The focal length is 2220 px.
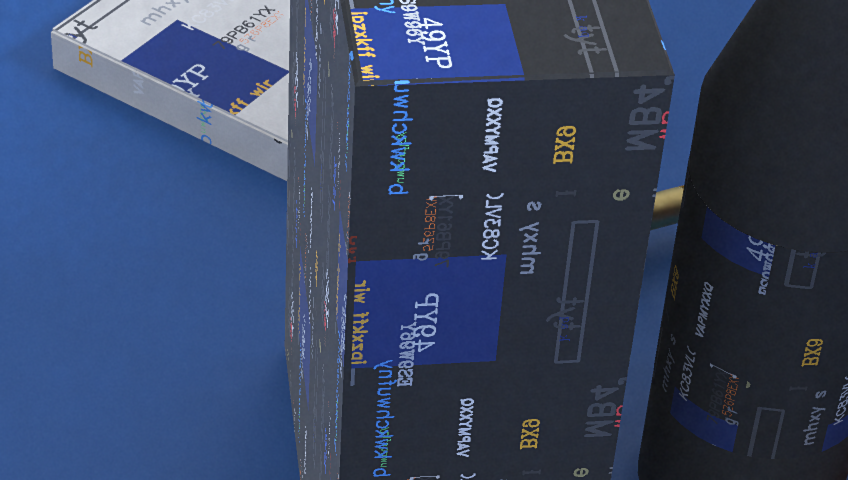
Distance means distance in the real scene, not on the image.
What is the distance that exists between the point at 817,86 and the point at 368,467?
14.1 centimetres

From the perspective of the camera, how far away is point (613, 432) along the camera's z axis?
514 millimetres

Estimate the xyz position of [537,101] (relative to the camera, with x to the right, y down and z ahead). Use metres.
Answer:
(0.023, -0.028, 0.447)

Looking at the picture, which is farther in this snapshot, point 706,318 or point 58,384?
point 58,384

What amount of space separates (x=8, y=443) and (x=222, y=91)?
0.161 meters

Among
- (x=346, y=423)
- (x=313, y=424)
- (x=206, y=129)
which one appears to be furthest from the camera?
(x=206, y=129)

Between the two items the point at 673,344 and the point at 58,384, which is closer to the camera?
the point at 673,344

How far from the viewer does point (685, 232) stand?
58.1cm

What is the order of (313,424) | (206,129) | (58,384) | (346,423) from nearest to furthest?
(346,423), (313,424), (58,384), (206,129)

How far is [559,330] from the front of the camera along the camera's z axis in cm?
49.0

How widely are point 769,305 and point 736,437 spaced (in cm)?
4.9

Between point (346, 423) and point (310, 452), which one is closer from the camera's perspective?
point (346, 423)

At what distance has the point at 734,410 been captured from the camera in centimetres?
59.5

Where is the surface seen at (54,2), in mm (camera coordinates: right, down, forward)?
(-136, -87, 814)

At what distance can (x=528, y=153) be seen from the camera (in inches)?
17.92

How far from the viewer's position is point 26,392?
66.3 centimetres

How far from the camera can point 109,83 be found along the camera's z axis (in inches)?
30.34

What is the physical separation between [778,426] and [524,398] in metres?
0.118

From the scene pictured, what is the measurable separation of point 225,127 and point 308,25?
0.687ft

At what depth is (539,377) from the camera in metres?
0.499

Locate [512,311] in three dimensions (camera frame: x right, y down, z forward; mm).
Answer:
(19, 16, 484)

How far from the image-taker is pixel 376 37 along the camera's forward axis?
1.475 feet

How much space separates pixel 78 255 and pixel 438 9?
282mm
